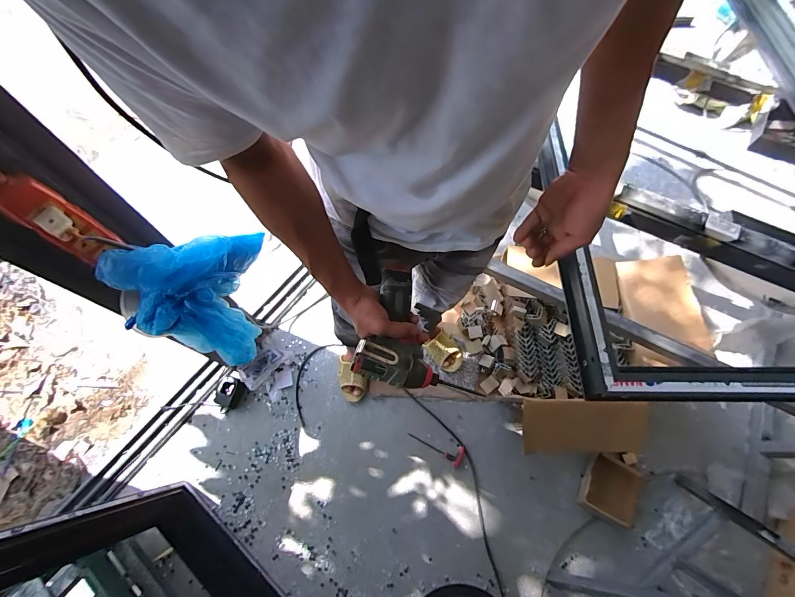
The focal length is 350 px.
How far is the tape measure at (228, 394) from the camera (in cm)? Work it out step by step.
Endpoints: (240, 379), (222, 409)
True span: about 11.6 cm
Span in pixels = sqrt((240 - 222)^2 + (409 - 379)^2) = 35 px
Distance from the camera = focal length * true span / span in pixels = 350 * 11.6 / 35 = 116.0 cm
